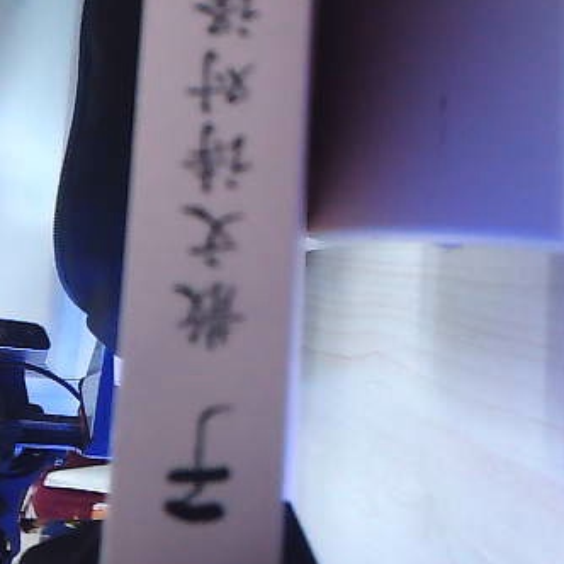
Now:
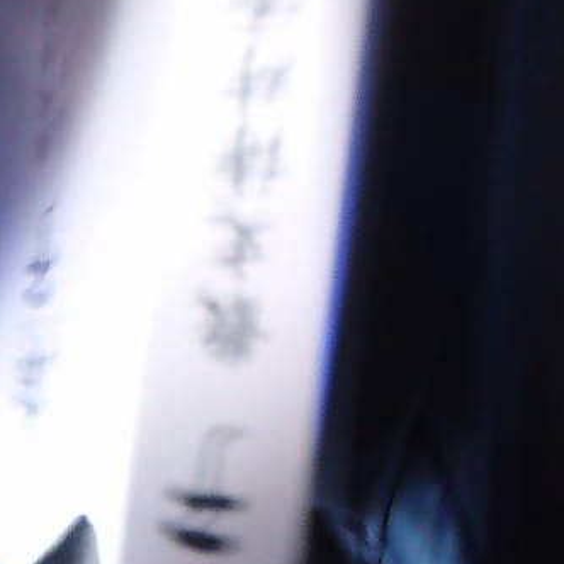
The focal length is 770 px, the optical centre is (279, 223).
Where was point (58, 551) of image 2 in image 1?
on the gripper
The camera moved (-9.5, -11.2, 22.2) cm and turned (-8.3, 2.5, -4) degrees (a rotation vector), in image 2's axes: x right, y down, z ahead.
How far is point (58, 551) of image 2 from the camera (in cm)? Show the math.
In image 1: it moves with the camera, so can't triangulate
Depth ≈ 8.6 cm
